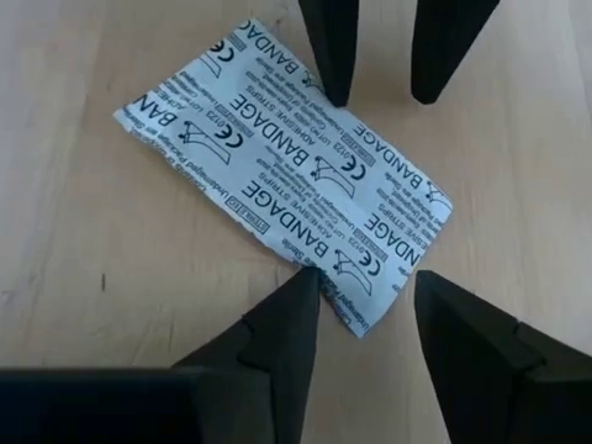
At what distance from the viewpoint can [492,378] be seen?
6.4cm

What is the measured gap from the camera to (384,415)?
10.6 centimetres

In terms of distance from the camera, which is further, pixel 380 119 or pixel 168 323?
pixel 380 119

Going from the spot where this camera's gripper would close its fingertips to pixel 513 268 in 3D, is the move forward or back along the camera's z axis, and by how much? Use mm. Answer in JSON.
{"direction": "forward", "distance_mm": 21}

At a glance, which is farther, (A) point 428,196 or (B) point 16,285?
(A) point 428,196

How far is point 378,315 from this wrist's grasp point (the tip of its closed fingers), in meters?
0.010

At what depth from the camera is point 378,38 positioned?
0.455 feet

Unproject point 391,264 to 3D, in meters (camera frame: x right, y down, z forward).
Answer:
(0.028, 0.013, 0.117)

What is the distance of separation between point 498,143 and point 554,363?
10.4 centimetres

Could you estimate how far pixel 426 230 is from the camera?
0.123m

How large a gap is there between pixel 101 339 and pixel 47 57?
0.073 m

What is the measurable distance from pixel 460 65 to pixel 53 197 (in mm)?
139

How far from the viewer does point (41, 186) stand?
10.0 centimetres

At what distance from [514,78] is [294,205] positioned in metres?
0.110

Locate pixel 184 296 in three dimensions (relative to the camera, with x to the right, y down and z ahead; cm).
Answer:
(-2.7, 1.8, 10.1)

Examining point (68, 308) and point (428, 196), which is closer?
point (68, 308)

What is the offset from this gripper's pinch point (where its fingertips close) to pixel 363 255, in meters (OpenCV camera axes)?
(-0.001, -0.008, 0.007)

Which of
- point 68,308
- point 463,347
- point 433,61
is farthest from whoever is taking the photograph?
point 433,61

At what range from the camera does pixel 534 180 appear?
0.464 ft

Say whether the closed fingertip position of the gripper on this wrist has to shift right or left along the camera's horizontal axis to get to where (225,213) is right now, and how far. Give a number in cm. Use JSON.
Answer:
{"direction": "left", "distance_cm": 3.9}

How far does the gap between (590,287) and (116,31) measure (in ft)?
0.574

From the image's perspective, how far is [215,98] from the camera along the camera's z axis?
11.6cm

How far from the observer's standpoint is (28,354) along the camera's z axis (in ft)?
0.298

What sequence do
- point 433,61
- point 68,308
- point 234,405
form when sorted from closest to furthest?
point 234,405
point 68,308
point 433,61

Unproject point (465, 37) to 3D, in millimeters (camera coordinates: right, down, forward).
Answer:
(49, -54, 111)

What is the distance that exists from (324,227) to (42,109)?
77 mm

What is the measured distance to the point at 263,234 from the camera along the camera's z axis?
0.109 m
